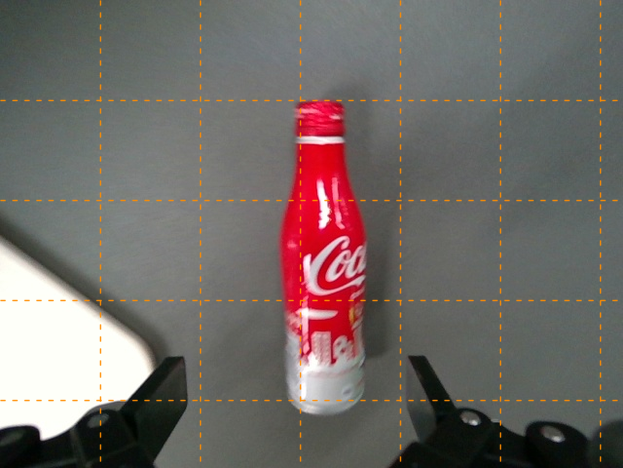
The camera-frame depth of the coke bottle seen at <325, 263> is 18.7 centimeters.
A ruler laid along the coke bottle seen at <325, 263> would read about 16.9 centimeters.
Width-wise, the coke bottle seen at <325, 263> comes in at 4.6 centimeters.
